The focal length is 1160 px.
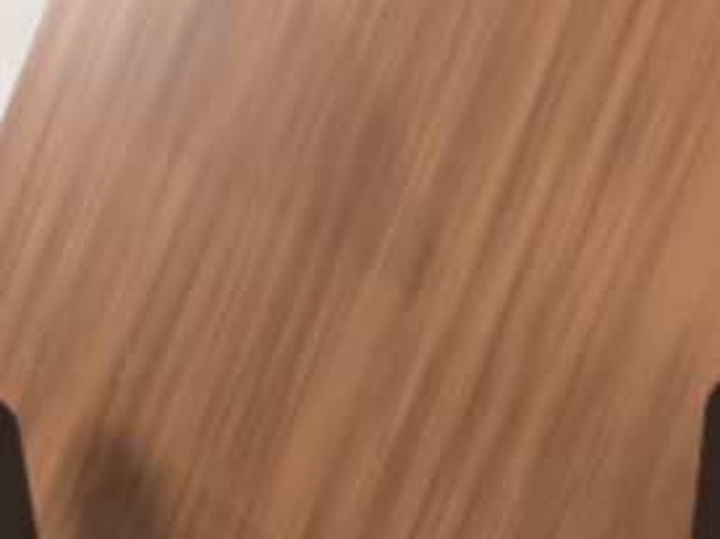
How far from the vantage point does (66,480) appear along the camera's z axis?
0.427ft

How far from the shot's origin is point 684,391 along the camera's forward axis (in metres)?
0.132

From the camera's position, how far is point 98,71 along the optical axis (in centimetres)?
12.7

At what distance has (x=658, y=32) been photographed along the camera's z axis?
0.423 ft

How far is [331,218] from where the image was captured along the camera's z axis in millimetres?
129

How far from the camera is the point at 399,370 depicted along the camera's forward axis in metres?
0.131

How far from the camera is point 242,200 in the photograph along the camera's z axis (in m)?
0.129

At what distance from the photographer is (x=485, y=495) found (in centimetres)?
13.2

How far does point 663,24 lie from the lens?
5.08 inches
